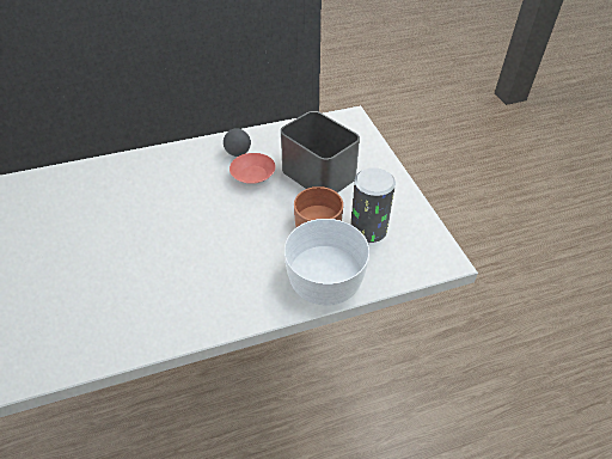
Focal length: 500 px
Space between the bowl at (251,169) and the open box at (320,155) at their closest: 14 mm
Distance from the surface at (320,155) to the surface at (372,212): 262 mm
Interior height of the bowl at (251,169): 18 mm
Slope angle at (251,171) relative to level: 2 deg
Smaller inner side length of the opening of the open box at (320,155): 95 mm
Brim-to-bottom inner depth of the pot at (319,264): 61 mm
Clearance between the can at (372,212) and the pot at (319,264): 29 mm
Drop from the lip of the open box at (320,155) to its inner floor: 93 mm
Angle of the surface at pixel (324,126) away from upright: 0 deg
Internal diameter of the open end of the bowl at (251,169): 88 mm
